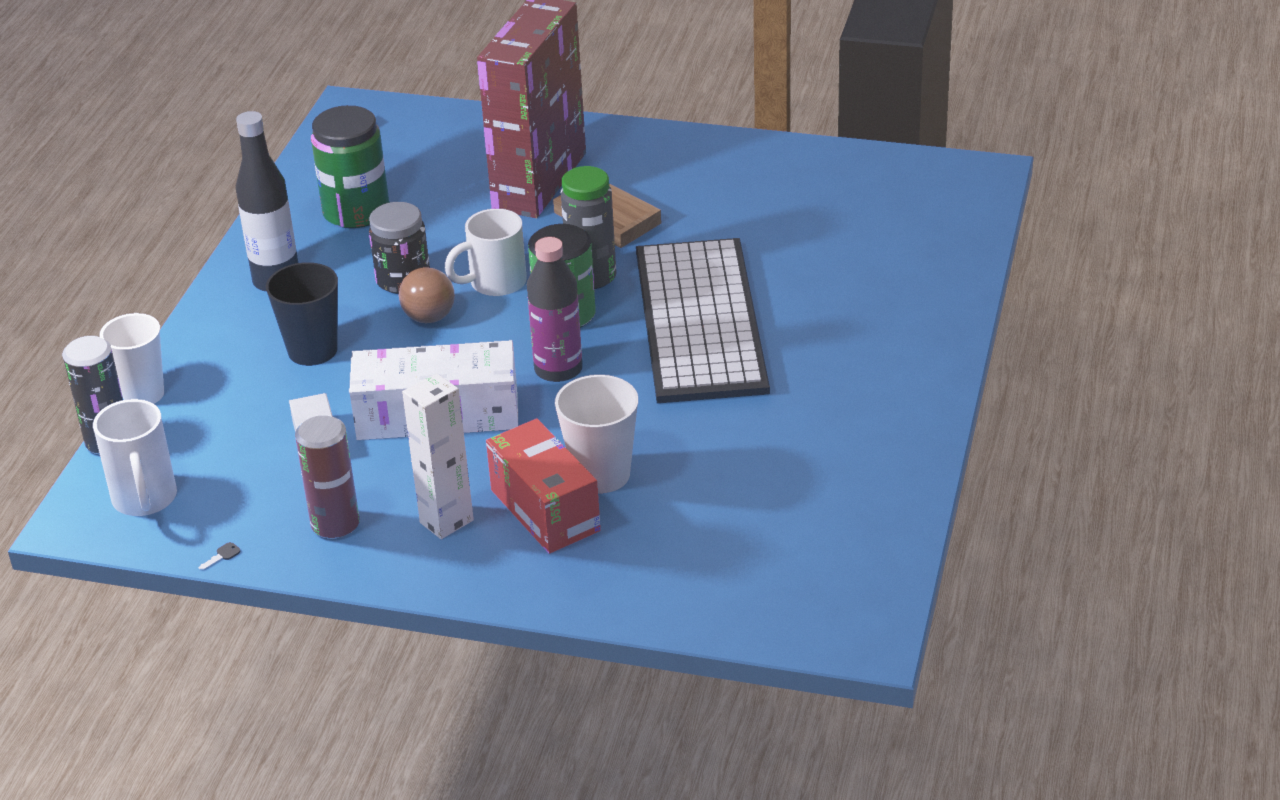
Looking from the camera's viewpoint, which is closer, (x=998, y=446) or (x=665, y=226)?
(x=665, y=226)

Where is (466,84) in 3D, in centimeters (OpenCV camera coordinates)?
(-35.1, -63.8, 467.0)

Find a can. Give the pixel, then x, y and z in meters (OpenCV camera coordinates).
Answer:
(91, 382), at (-0.602, -0.019, 2.535)

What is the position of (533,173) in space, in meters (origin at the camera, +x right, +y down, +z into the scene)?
(-0.134, -0.284, 2.898)

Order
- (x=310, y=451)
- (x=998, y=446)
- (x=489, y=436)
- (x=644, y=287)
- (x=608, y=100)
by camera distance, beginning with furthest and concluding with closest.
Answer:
(x=608, y=100) > (x=998, y=446) > (x=644, y=287) > (x=489, y=436) > (x=310, y=451)

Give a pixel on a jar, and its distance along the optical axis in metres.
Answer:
(592,216), 2.743 metres

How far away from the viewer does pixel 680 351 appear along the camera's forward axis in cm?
268.3

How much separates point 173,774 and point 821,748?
907 mm

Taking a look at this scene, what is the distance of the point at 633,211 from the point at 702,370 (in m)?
0.360

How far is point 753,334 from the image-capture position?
8.884ft

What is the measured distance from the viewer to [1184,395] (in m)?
3.798

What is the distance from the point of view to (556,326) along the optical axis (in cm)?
262.5

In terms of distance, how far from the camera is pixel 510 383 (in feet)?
8.426

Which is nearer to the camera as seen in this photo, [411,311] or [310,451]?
[310,451]

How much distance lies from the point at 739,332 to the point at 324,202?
0.587 meters

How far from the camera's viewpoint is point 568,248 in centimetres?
269.3

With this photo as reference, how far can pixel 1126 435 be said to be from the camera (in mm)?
3725

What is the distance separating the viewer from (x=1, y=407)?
3.901m

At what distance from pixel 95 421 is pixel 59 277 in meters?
1.792
